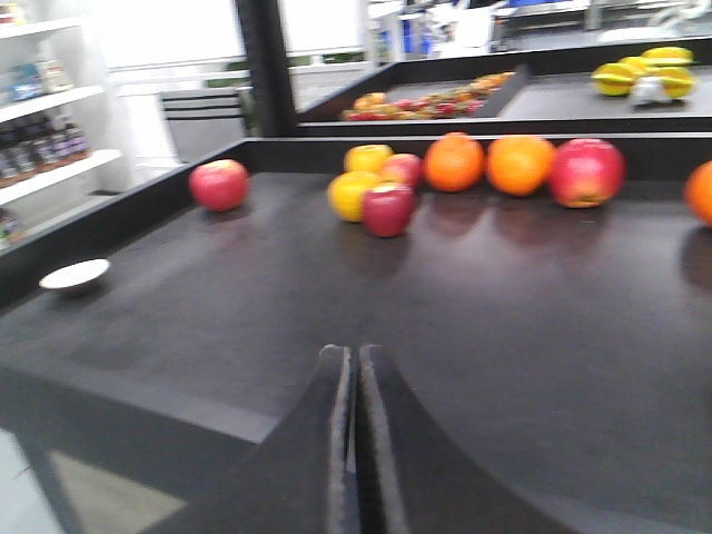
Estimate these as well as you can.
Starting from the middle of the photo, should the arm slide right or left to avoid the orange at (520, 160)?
left
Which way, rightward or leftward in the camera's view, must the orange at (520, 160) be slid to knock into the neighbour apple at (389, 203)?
leftward
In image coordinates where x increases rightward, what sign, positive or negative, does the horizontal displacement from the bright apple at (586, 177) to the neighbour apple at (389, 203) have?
negative
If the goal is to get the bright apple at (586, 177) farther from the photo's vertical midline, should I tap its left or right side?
left
